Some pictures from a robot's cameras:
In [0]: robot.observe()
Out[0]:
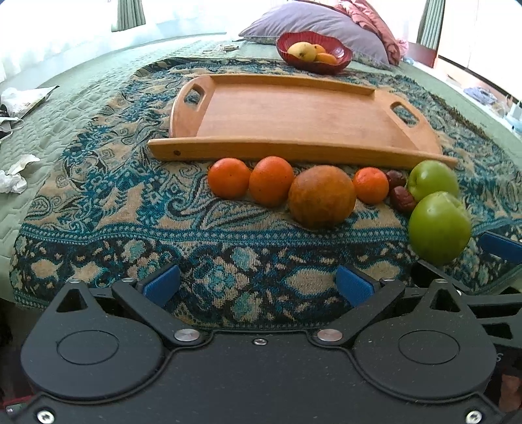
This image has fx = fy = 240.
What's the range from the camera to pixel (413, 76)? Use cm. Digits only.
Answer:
78.6
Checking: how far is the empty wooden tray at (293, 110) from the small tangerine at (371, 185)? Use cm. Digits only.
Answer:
18.3
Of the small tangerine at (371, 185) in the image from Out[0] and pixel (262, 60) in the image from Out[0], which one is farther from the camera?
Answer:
pixel (262, 60) in the image from Out[0]
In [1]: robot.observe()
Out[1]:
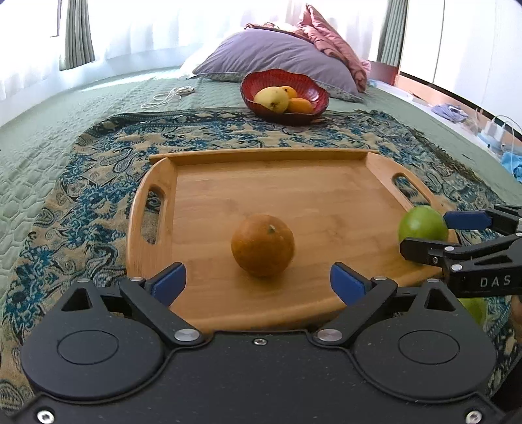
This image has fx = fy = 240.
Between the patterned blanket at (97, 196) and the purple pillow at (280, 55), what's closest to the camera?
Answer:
patterned blanket
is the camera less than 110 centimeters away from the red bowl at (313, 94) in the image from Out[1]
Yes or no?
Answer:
yes
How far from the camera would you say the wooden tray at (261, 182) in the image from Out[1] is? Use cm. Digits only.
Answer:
31.3
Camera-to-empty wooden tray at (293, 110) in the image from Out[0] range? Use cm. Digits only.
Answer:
33.1
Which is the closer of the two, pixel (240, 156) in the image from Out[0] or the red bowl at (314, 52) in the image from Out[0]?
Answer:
pixel (240, 156) in the image from Out[0]
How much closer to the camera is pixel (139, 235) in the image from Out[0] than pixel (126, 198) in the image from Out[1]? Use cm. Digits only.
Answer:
10.4
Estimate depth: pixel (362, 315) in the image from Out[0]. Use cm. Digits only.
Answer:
6.7
